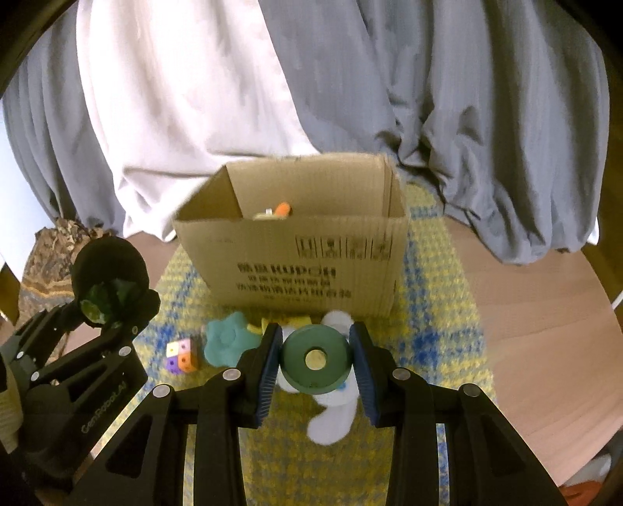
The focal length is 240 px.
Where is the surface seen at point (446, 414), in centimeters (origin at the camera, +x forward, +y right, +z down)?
(5.8, 4.2, 4.7)

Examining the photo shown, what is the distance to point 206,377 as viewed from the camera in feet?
0.826

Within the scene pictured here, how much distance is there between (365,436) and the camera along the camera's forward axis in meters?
0.194

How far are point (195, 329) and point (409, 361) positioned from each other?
28.5 cm

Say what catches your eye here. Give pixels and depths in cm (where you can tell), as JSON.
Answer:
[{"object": "cardboard box", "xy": [296, 257], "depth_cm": 22.2}, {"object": "green ring", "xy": [314, 360]}, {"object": "yellow mat", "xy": [436, 323], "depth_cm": 26.9}]

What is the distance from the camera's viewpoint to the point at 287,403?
0.749ft

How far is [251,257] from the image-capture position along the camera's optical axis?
0.761ft

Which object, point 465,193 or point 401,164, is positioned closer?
point 465,193

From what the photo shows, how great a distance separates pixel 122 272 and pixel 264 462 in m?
0.219

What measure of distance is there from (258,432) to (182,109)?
1.762 ft

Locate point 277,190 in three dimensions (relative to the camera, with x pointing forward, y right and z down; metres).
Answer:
(0.334, -0.055, -0.112)

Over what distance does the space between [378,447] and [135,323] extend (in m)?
0.235

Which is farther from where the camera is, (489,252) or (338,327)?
(489,252)

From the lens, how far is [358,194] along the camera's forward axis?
0.320 m

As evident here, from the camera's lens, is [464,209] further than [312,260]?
Yes

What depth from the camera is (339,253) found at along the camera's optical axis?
0.209 m

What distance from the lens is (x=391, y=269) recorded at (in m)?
0.214

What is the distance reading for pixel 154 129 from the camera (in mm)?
304
